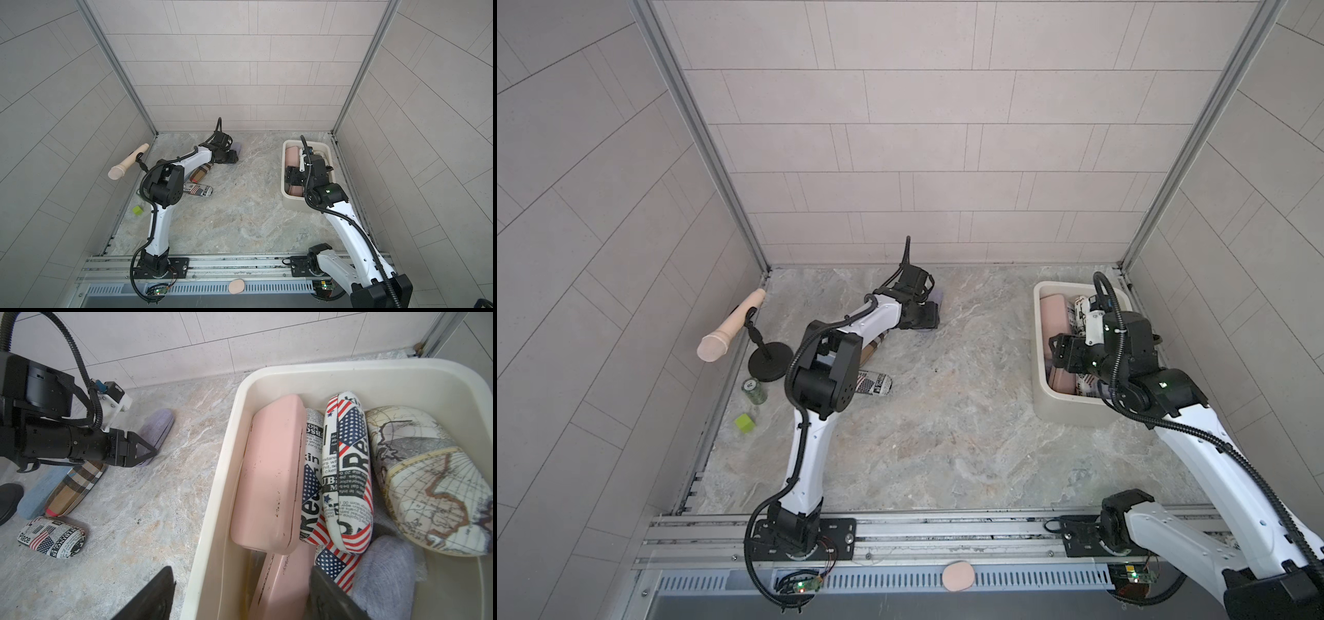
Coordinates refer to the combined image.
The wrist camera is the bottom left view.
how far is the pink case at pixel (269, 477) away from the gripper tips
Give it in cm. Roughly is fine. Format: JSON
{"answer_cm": 10}
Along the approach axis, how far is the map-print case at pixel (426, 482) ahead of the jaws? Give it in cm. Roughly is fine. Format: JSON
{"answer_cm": 6}
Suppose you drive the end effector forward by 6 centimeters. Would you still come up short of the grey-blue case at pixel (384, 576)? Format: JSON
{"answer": false}
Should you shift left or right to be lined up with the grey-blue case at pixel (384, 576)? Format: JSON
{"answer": "right"}
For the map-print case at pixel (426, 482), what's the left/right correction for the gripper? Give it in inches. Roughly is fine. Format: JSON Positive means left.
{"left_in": -6}
